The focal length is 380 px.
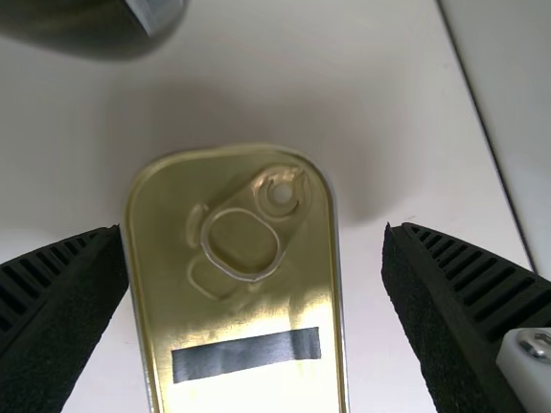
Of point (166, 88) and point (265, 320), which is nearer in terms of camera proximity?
point (265, 320)

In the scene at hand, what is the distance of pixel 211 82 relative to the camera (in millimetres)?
138

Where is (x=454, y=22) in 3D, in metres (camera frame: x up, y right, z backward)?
(0.071, 0.069, -0.143)

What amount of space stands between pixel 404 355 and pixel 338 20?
14.2 cm

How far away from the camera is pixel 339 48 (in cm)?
14.1

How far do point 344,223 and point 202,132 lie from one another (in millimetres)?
66

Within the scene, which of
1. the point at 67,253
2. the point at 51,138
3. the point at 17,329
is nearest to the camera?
the point at 17,329

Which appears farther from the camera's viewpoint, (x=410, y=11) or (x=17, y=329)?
(x=410, y=11)

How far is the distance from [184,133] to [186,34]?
0.113 ft

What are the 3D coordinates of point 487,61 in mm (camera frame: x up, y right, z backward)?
(55, 81, -142)

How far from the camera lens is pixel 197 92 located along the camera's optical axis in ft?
0.454

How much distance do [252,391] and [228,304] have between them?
0.023 metres

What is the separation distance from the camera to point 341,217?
0.498 feet

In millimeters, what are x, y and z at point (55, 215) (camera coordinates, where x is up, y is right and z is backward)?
(-3, -82, -140)

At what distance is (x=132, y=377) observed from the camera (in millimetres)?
150

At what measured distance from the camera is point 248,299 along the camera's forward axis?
0.281ft

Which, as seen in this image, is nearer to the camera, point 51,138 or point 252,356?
point 252,356

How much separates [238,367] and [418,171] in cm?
10.7

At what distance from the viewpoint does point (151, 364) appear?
8.6cm

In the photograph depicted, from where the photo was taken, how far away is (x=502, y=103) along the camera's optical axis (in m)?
0.146

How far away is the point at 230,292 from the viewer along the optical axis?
0.085 m

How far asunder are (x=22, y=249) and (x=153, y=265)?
90mm

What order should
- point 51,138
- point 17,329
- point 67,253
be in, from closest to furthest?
point 17,329, point 67,253, point 51,138
